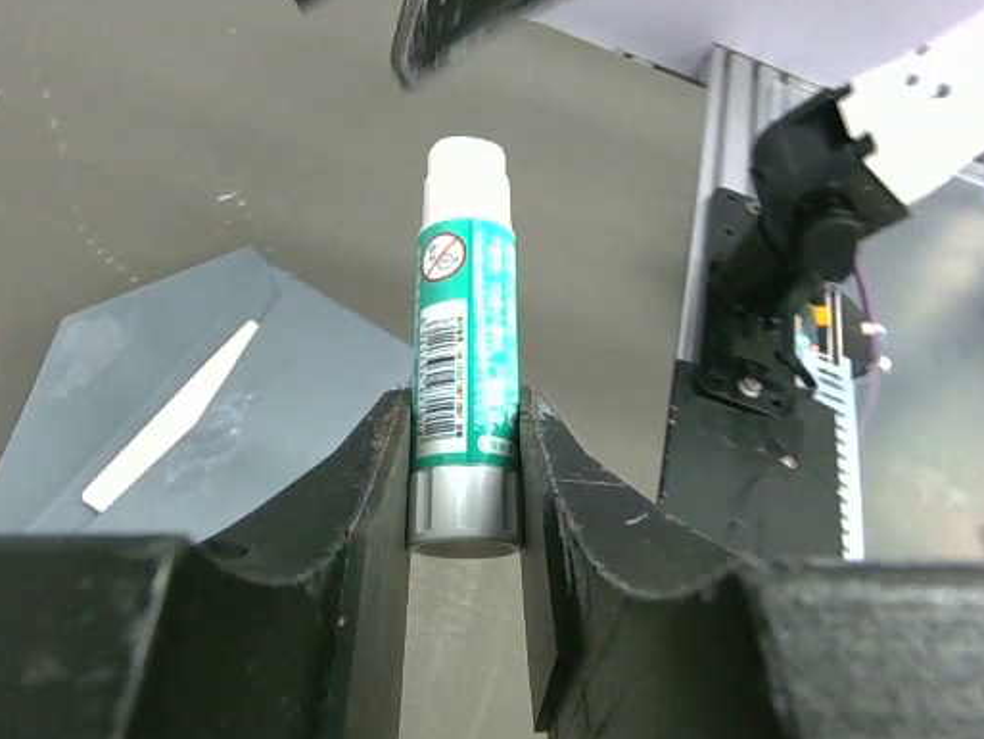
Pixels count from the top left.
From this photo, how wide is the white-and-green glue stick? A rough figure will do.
Approximately 2 centimeters

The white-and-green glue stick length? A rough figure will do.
Approximately 8 centimeters

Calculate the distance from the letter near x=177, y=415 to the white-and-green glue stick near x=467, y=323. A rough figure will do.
Approximately 30 centimeters

